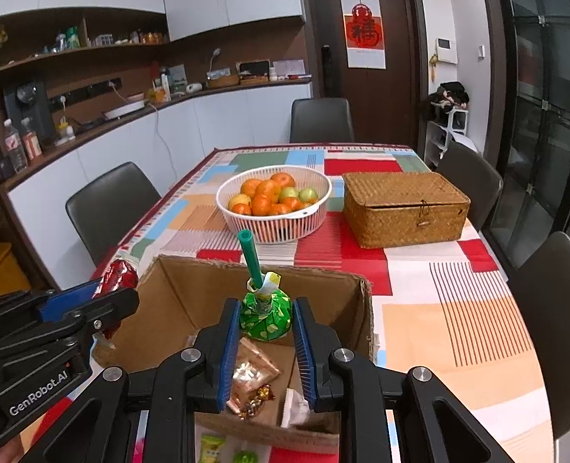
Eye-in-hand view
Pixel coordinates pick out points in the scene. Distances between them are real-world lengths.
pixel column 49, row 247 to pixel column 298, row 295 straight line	105 cm
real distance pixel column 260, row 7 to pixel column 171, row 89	104 cm
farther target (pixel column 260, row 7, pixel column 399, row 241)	pixel column 260, row 7
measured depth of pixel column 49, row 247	73 cm
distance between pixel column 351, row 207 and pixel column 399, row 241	12 cm
